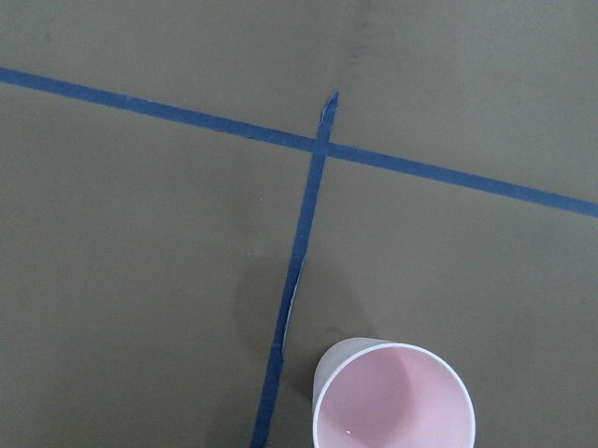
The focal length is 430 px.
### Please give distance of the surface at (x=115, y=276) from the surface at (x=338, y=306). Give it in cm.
About 14.7 cm

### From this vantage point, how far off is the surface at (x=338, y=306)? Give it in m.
About 0.289 m

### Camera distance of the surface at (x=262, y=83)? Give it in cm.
About 30.1 cm

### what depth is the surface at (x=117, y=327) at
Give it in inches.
About 10.9 in

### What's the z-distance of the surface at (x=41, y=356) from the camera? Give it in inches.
About 10.7 in

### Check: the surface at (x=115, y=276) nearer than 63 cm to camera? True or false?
True

